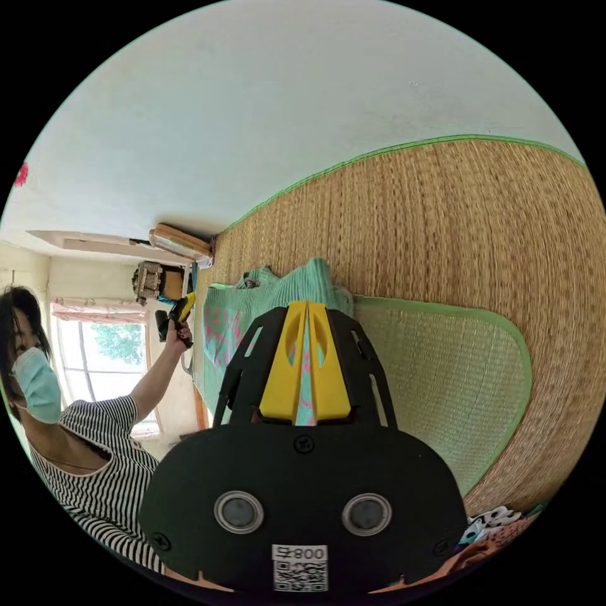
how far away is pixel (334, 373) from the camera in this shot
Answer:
7.3 centimetres
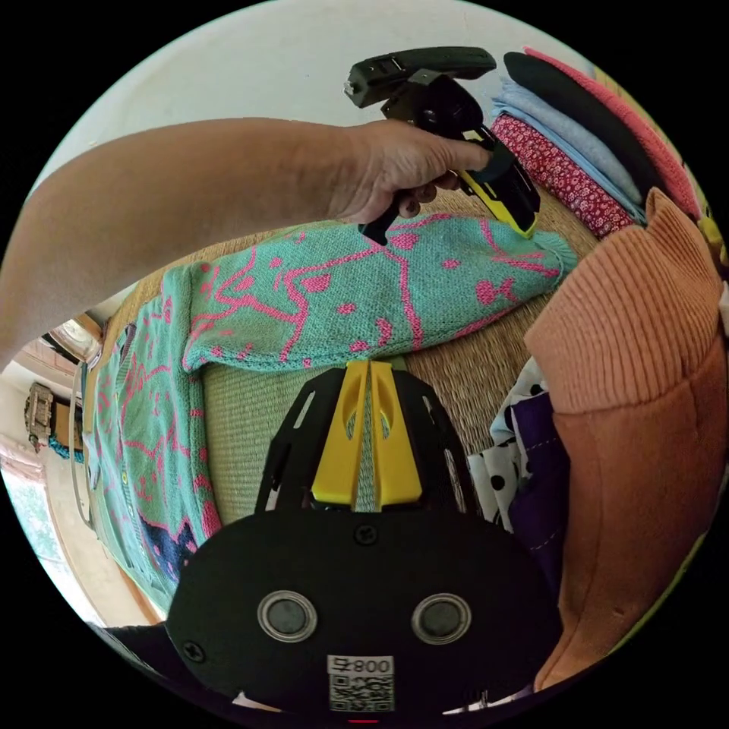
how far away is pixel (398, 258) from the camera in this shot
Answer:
18.6 centimetres
